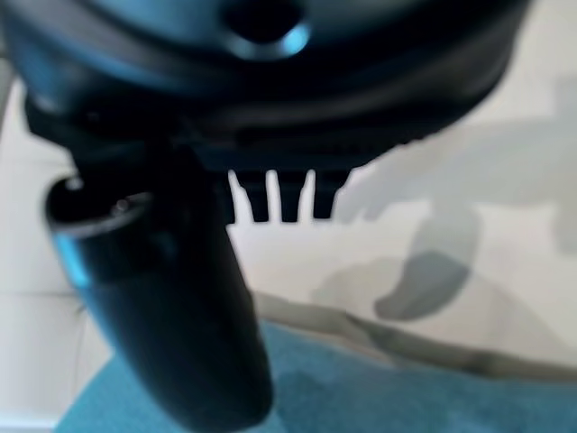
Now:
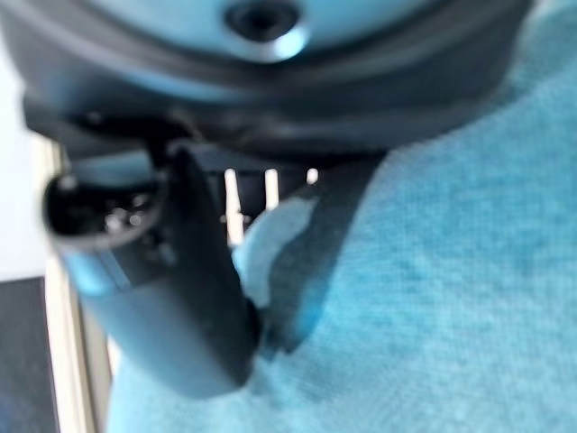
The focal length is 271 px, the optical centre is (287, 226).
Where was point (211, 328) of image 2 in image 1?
on the gripper
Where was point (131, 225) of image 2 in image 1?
moved
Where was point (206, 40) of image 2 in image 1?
moved
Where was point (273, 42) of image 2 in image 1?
moved
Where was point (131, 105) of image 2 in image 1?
on the gripper
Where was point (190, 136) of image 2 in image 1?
on the gripper
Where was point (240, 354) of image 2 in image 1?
on the gripper
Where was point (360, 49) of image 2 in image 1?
on the gripper
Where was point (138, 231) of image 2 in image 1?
moved
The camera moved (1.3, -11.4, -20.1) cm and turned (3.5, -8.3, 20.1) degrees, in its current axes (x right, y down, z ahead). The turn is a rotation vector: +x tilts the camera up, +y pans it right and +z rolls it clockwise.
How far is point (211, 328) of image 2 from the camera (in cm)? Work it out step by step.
In image 1: it moves with the camera, so can't triangulate
Depth ≈ 7.6 cm
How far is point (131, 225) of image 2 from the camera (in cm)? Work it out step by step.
In image 1: it moved, so can't triangulate
Depth ≈ 5.7 cm
